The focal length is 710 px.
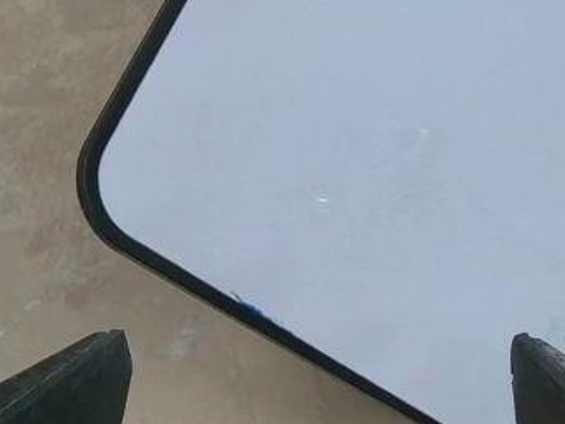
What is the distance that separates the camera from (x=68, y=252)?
1.353 feet

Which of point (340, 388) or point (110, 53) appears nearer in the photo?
point (340, 388)

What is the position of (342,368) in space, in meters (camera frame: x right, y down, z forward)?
(0.025, 0.063, 0.286)

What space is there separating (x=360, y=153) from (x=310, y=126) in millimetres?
29

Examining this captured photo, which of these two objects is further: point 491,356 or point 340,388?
point 340,388

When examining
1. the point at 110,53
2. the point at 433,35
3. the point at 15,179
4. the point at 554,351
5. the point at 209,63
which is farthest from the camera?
the point at 110,53

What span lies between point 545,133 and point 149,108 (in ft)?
0.82

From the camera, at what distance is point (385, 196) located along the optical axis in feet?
1.01

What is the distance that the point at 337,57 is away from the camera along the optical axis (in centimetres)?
29.4

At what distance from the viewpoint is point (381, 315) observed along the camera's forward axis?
11.85 inches

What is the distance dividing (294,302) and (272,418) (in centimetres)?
15.4

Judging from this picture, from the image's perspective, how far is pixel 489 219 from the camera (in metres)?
0.36

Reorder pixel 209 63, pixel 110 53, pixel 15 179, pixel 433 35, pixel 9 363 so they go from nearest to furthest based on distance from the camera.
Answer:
1. pixel 209 63
2. pixel 433 35
3. pixel 9 363
4. pixel 15 179
5. pixel 110 53

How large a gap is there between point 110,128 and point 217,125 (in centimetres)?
3.9

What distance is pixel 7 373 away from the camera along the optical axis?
1.279ft

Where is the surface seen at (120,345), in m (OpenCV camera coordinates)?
(-0.032, 0.027, 0.147)

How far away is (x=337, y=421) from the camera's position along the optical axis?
404 millimetres

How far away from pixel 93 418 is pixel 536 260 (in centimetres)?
30.6

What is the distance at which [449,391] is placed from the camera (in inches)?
12.91

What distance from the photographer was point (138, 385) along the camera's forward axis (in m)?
0.40

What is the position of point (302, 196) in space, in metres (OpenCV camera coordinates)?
(0.008, -0.006, 0.277)

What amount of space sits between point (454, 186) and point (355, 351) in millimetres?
100

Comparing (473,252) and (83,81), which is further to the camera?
(83,81)
